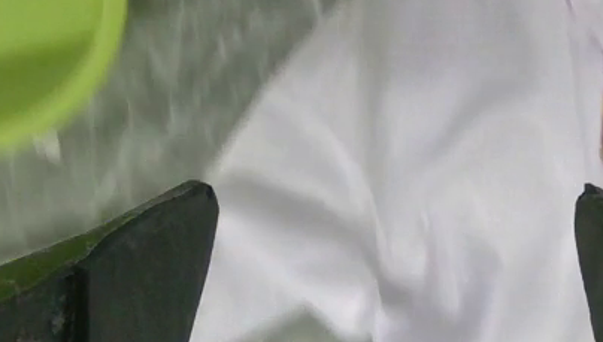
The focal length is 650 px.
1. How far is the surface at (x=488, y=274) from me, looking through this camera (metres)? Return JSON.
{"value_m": 0.306}
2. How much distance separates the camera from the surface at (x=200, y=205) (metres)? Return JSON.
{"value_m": 0.147}
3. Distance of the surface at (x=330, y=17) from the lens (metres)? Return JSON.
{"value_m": 0.346}
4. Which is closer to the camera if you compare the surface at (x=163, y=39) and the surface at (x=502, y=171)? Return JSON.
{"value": "surface at (x=502, y=171)"}
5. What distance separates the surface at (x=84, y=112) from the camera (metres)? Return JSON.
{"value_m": 0.344}
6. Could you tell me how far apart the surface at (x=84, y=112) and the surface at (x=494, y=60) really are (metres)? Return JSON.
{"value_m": 0.205}
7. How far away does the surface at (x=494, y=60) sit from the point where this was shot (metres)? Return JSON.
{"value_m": 0.288}
